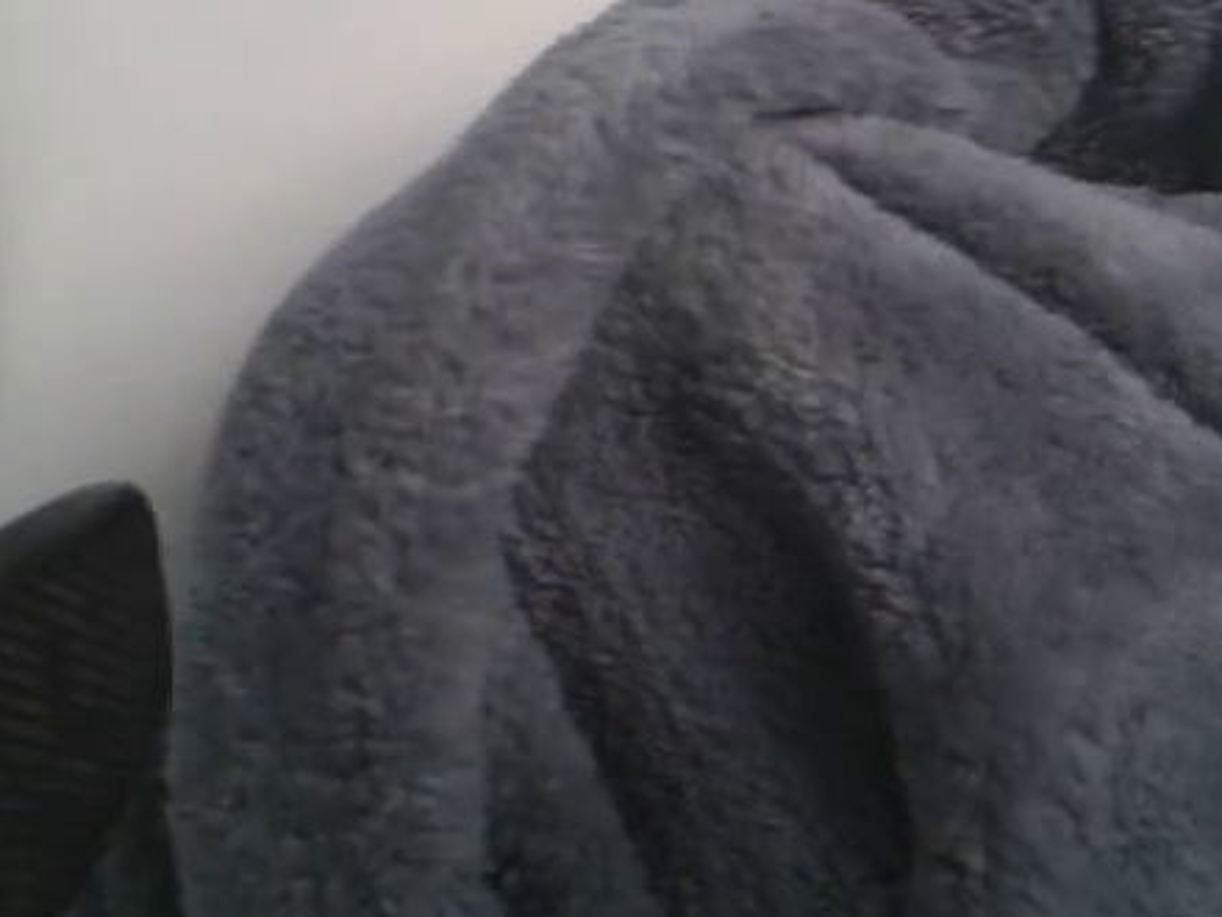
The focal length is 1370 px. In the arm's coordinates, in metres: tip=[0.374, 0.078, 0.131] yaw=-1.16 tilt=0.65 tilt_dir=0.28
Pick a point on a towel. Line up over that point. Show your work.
Towel: at (754, 501)
Going straight down, the gripper lands at: (667, 669)
Gap right in the image: about 0.010 m
Gap up in the image: about 0.020 m
Image right, in the arm's axes = (cos(yaw), sin(yaw)) = (cos(-1.16), sin(-1.16)) = (0.399, -0.917)
Image up, in the arm's axes = (-sin(yaw), cos(yaw)) = (0.917, 0.399)
Move = gap right * image right + gap up * image up = 0.010 * (0.399, -0.917) + 0.020 * (0.917, 0.399) = (0.022, -0.001) m
Target = tip + move = (0.374, 0.078) + (0.022, -0.001) = (0.396, 0.077) m
Distance to move = sqrt(0.022^2 + (-0.001)^2) = 0.022 m
Lined up to begin with (within 0.02 m)? 0.022 >= 0.02, so no
